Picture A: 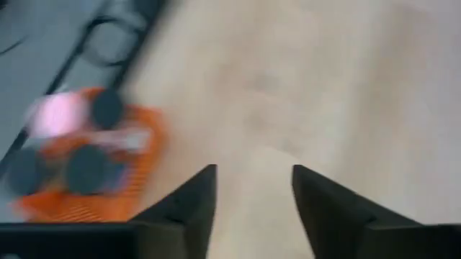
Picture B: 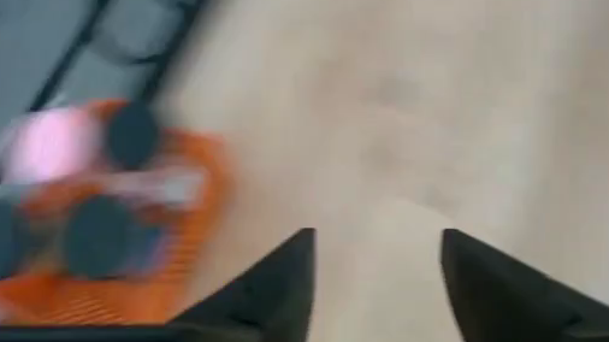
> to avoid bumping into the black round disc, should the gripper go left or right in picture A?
right
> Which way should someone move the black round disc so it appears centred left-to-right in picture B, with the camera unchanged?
right
